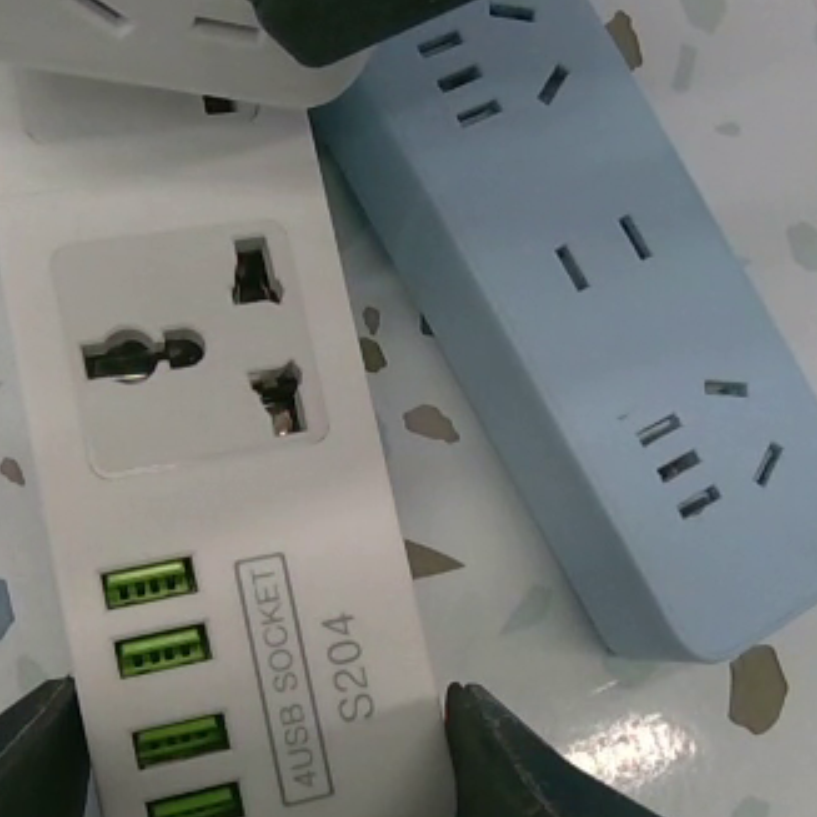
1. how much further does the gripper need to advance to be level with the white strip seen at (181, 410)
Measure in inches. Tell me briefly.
Around 0.9 inches forward.
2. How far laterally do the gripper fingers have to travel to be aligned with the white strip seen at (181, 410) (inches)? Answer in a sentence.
It comes to 0.4 inches left.
